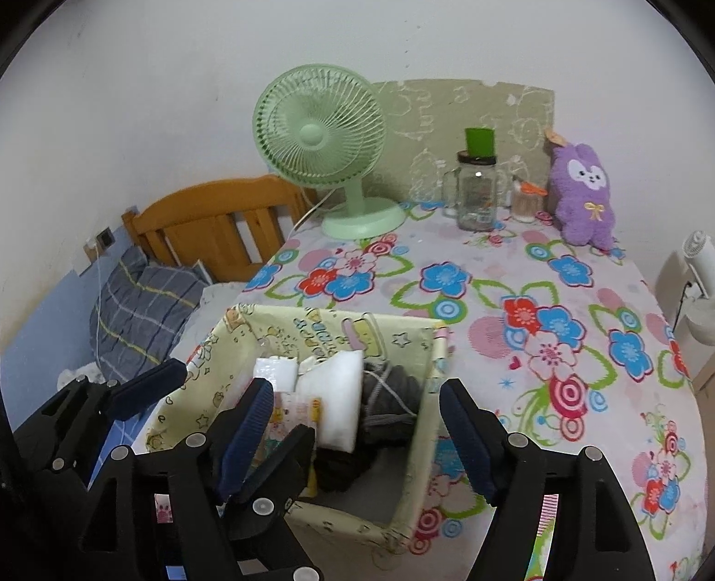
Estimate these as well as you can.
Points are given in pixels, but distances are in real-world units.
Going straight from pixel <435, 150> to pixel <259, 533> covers 638 millimetres.
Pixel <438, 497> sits 175 millimetres from the camera.
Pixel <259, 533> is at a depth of 54 millimetres.
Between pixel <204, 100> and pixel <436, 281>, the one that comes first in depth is pixel <436, 281>.
